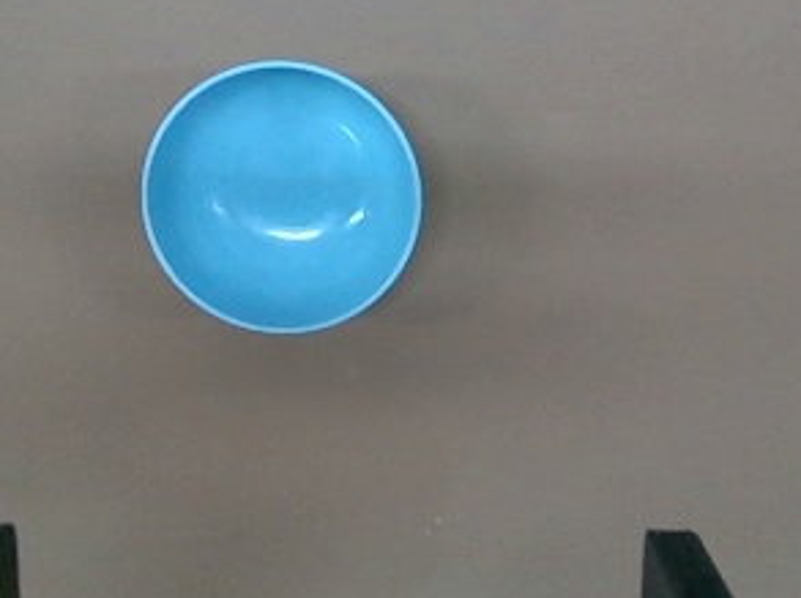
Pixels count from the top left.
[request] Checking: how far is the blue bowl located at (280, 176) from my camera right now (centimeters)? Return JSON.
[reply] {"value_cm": 54.8}
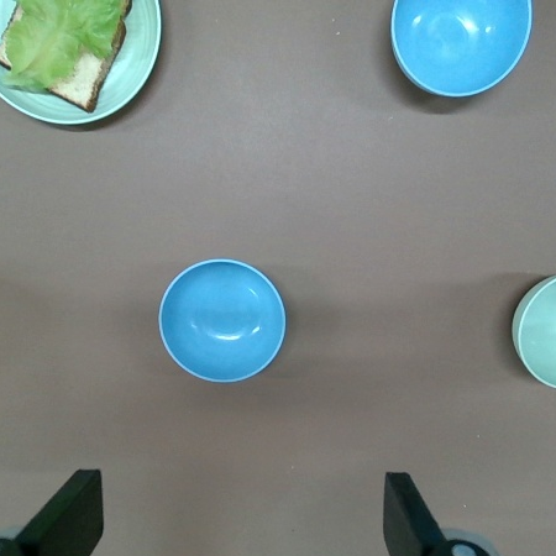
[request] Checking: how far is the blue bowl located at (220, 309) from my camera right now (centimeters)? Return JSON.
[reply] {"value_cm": 54.7}
